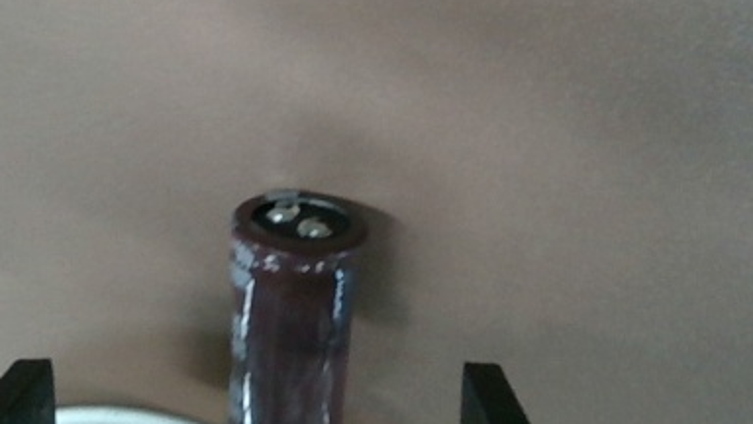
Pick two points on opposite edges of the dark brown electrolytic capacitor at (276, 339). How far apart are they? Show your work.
Real size: about 2.5 cm
Edges: (233, 338), (348, 343)
Size in the image = sqrt((348 - 233)^2 + (343 - 338)^2) = 115 px
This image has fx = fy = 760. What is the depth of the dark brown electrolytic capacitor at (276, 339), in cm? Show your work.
Depth = focal length * real size / size in the image = 760 * 2.5 / 115 = 16.5 cm
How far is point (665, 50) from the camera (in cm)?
15.1
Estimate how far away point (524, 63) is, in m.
0.157
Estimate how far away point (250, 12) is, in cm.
16.6
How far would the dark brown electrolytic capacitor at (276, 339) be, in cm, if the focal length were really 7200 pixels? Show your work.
Depth = focal length * real size / size in the image = 7200 * 2.5 / 115 = 156.5 cm
